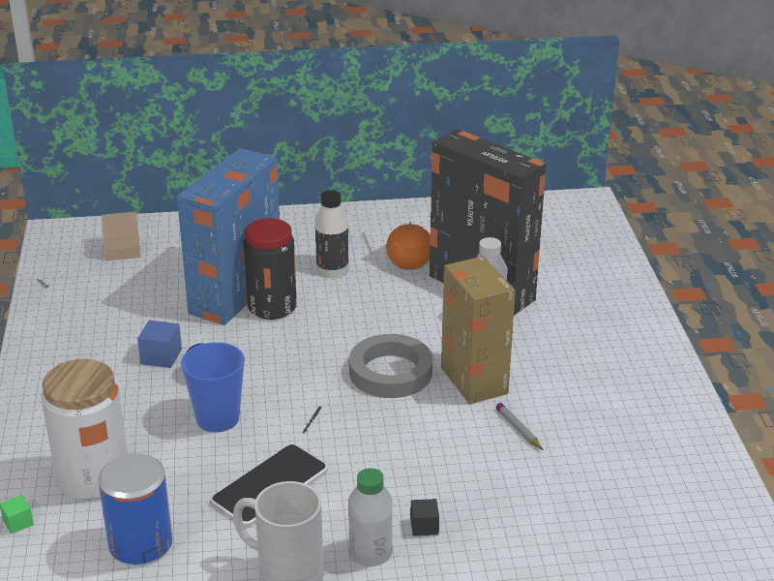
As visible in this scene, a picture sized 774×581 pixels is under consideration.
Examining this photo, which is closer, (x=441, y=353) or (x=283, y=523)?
(x=283, y=523)

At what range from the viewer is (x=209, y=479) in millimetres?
1666

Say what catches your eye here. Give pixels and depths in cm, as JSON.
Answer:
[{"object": "marker", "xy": [518, 425], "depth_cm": 173.9}, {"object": "phone", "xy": [266, 474], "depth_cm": 166.1}]

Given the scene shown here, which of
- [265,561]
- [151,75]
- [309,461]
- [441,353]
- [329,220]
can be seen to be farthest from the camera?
[151,75]

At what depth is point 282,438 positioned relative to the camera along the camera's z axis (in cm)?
173.2

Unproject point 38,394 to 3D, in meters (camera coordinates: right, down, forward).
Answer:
(-0.467, 0.139, 1.806)

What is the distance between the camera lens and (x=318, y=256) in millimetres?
2033

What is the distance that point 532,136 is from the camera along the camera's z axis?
7.503 ft

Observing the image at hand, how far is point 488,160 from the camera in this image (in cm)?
187.4

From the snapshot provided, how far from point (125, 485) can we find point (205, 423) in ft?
0.824

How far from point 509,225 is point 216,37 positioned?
267.2 centimetres

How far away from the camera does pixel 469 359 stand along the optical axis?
5.754ft

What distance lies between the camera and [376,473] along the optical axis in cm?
150.7

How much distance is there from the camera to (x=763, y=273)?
125.93 inches

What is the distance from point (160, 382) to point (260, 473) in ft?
0.802

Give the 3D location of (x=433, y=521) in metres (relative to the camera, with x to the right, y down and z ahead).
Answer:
(0.055, 0.269, 1.573)

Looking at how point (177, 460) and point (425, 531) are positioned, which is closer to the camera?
point (425, 531)

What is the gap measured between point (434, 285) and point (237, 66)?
1.588ft
